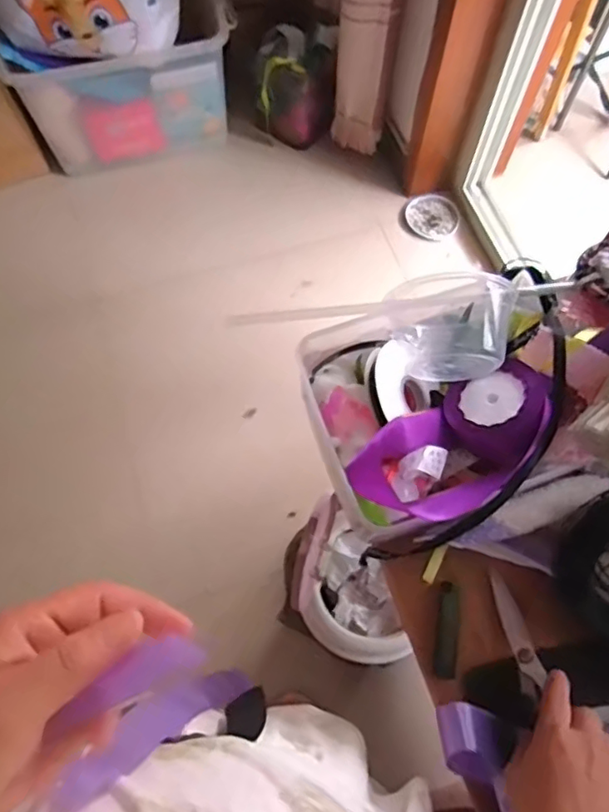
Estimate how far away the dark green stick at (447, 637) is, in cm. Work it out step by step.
Opposite edges: (450, 583), (442, 679)
Actual span ≈ 8.7 cm
Span in pixels = √((450 − 442)² + (679 − 583)²) = 96 px
Focal length ≈ 580 px
Depth = focal length × actual span ÷ span in pixels = 580 × 8.7 ÷ 96 = 52.6 cm
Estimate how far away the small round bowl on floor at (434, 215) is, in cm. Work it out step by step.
Opposite edges: (402, 217), (459, 217)
Actual span ≈ 15.6 cm
Span in pixels = 459 − 402 = 57 px
Depth = focal length × actual span ÷ span in pixels = 580 × 15.6 ÷ 57 = 158.7 cm
